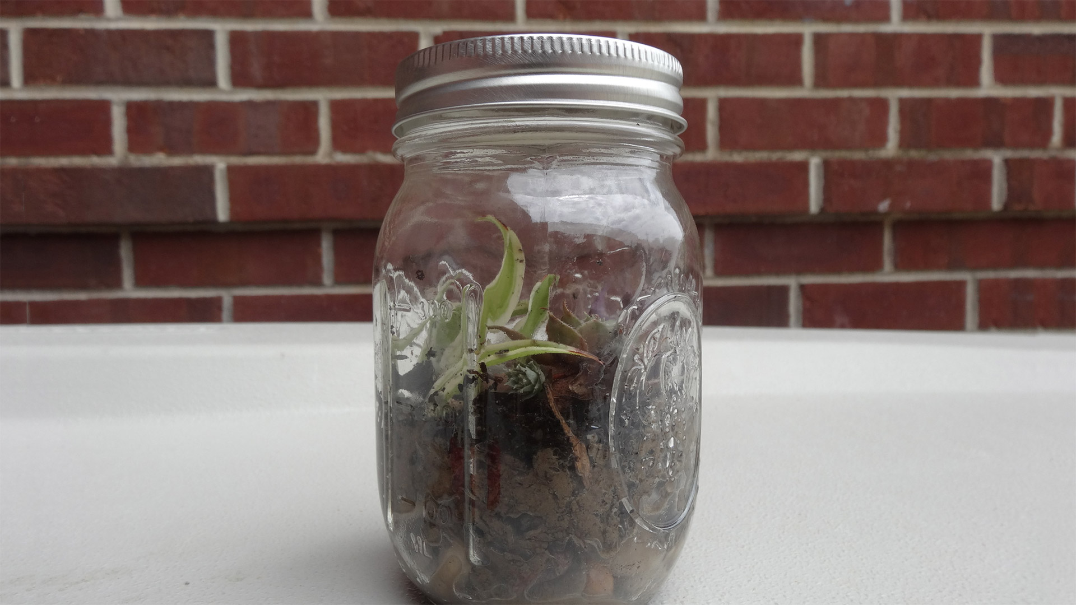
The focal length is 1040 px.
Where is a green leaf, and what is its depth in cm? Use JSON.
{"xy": [502, 282], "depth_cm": 26.3}
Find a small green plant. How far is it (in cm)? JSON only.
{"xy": [502, 316], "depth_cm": 26.3}
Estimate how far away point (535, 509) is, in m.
0.258
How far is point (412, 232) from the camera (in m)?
0.288
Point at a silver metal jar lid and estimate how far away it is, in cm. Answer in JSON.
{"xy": [539, 77], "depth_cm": 26.1}
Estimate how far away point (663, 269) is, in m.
0.283
